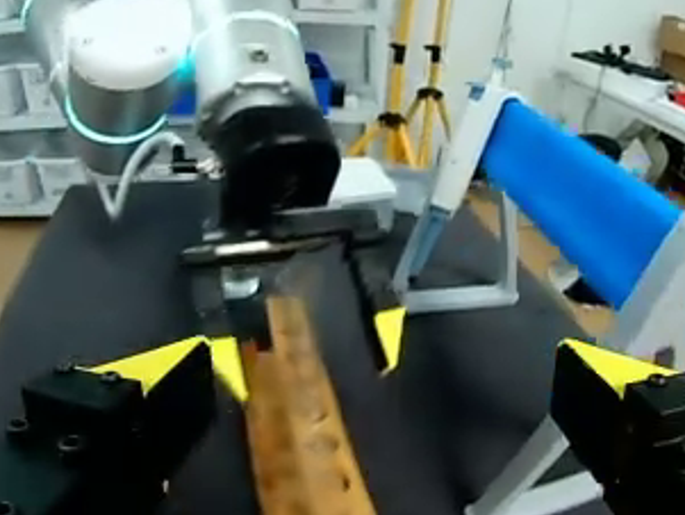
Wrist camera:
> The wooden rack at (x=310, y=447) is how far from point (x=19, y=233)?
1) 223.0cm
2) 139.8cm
1
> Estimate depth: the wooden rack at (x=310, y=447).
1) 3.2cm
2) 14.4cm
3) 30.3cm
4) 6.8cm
3
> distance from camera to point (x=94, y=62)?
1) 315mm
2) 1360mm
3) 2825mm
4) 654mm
1
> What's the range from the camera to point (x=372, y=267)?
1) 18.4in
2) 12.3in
2
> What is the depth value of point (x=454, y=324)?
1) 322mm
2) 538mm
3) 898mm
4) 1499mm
2
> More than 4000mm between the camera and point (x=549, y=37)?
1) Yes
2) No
2
